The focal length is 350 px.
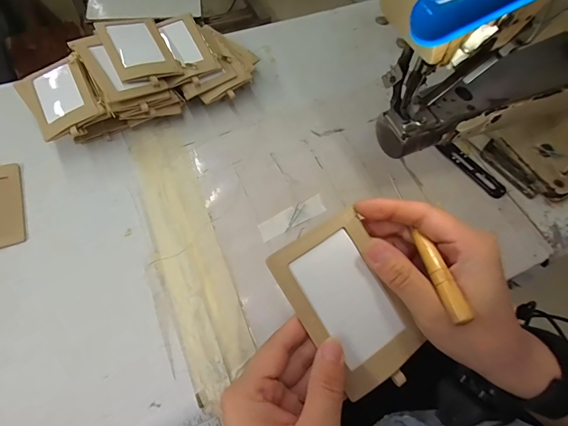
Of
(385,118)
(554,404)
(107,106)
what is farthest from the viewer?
(107,106)

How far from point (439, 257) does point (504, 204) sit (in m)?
0.28

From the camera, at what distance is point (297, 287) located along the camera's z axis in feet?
0.74

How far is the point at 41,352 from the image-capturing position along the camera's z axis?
13.36 inches

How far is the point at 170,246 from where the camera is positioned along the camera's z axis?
0.39 m

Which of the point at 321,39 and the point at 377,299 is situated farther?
the point at 321,39

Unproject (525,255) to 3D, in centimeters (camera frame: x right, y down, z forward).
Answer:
(29.0, 5.1, 42.0)

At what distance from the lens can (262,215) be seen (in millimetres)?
419

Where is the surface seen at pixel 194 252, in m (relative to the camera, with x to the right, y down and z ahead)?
(-0.101, 0.044, 0.394)

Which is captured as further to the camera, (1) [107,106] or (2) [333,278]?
(1) [107,106]

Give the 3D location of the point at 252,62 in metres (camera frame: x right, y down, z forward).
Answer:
(-0.044, -0.213, 0.496)

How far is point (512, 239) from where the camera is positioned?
0.43 meters

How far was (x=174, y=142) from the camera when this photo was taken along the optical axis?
459mm

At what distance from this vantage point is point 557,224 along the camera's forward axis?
1.435 ft

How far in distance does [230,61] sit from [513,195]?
407 mm

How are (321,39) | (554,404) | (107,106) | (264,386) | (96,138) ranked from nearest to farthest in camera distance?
(264,386) → (554,404) → (107,106) → (96,138) → (321,39)

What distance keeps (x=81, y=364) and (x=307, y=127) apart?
14.82 inches

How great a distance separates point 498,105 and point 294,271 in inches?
9.88

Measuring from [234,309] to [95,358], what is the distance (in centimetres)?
14.0

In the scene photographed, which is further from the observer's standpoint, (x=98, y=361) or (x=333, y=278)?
(x=98, y=361)

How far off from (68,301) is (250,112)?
1.043 ft

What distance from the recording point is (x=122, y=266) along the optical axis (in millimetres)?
382

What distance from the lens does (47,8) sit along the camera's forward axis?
1363 millimetres
